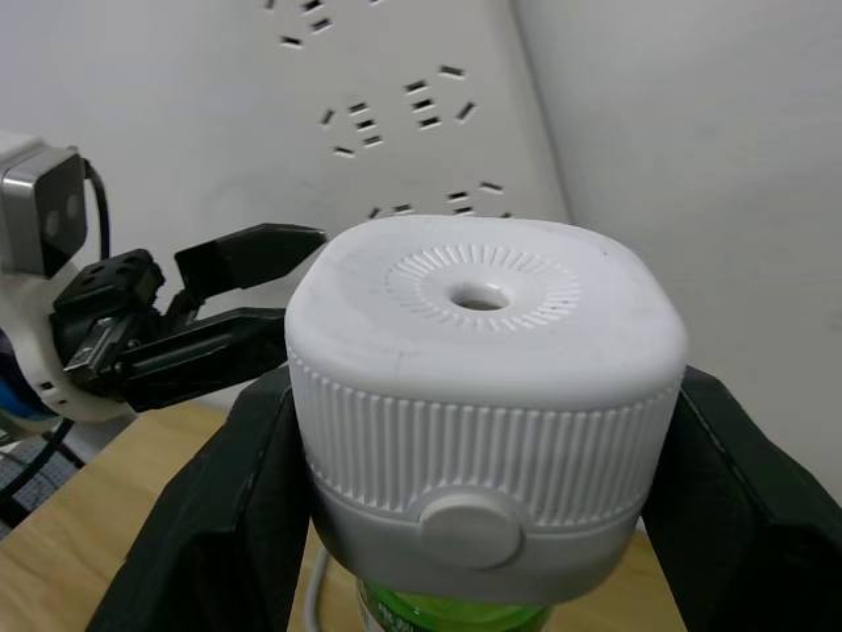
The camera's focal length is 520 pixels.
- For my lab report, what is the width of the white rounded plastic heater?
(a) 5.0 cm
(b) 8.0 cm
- (a)
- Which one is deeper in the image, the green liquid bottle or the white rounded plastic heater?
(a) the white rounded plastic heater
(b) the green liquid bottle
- (b)
